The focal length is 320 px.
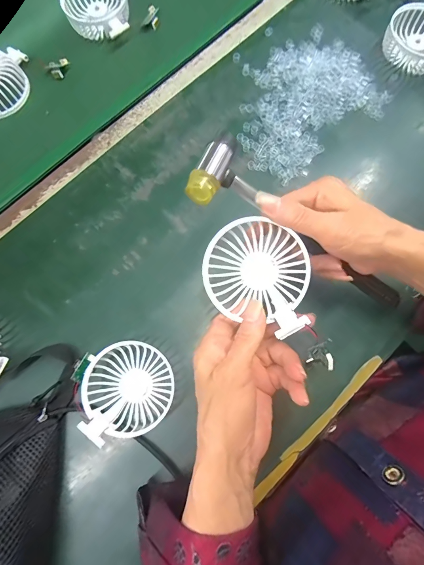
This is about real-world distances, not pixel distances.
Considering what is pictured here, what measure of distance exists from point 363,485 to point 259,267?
0.191 meters

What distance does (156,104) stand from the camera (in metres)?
0.425

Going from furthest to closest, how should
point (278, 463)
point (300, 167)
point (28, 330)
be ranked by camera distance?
point (300, 167)
point (28, 330)
point (278, 463)

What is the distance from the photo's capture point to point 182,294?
366 mm

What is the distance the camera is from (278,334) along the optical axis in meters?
0.261

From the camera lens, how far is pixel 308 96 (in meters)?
0.412

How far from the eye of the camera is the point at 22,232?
38.3cm

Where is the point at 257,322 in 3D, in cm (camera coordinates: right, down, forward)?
(3.6, 3.2, 24.9)

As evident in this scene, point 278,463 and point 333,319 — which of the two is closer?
point 278,463

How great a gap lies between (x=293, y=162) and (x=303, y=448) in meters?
0.328

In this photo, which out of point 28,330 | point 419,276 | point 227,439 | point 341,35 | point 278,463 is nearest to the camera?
point 227,439

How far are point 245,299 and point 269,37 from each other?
0.380 meters

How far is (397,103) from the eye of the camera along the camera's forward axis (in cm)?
41.2

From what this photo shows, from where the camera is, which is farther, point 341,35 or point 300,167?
point 341,35

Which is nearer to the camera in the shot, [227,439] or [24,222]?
[227,439]

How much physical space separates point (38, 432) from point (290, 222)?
0.310 meters

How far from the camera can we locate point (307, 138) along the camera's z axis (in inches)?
15.77

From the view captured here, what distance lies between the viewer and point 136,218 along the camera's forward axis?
385 millimetres

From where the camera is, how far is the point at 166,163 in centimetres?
40.1

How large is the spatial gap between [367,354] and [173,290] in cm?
22.9

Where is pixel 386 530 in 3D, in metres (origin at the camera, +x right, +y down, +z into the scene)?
(0.115, 0.163, 0.200)

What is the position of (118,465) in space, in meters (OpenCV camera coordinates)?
(-0.097, 0.191, 0.324)

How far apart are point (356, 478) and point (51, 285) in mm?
358
